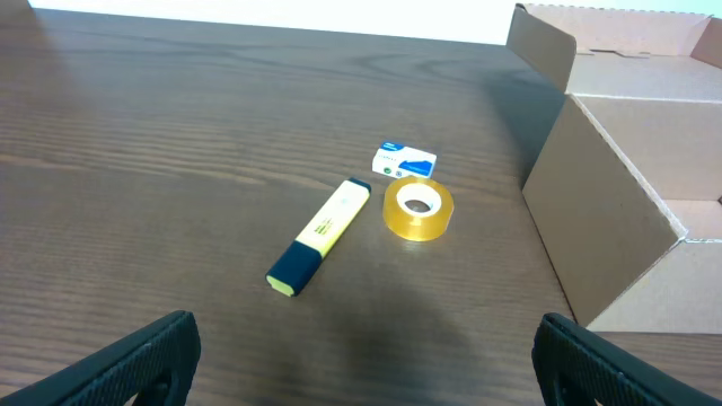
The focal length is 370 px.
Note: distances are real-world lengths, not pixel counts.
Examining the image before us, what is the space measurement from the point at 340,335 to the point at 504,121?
30.9 centimetres

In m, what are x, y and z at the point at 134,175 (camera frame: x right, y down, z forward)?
(-0.202, -0.024, 0.320)

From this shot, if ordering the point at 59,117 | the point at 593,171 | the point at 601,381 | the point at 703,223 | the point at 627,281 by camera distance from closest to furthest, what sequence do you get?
the point at 601,381
the point at 627,281
the point at 593,171
the point at 703,223
the point at 59,117

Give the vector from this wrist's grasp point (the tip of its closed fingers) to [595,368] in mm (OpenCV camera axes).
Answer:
(47, -1, -23)

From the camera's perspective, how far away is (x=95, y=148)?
342 mm

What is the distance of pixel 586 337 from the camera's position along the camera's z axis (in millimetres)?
78

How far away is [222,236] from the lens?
0.280 meters

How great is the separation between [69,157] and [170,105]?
11.0 centimetres

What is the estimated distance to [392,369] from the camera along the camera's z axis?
0.718 ft

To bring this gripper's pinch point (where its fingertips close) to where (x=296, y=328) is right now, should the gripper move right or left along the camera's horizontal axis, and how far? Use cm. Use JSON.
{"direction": "left", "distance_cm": 4.2}

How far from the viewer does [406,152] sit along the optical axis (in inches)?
13.29

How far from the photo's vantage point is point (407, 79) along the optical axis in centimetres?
47.0

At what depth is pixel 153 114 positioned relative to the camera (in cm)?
38.5

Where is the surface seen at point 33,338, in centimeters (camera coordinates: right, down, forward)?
(-19.9, 8.2, 21.9)

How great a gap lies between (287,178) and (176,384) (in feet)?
0.820

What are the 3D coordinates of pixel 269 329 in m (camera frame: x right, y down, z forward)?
(-0.060, 0.080, 0.231)

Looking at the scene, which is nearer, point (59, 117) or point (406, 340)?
point (406, 340)

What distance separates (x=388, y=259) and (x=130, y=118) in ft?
1.013

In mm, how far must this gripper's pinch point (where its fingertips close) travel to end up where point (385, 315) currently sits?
154

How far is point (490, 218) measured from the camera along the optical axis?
1.016 feet

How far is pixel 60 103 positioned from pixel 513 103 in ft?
1.683

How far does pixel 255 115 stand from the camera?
393mm

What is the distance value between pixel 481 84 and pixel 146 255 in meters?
0.421

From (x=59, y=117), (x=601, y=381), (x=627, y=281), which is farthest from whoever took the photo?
(x=59, y=117)

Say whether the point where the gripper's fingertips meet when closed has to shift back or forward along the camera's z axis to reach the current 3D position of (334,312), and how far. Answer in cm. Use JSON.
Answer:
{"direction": "forward", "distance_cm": 14.6}

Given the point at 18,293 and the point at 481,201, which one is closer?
the point at 18,293

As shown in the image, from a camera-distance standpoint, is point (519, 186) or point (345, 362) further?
point (519, 186)
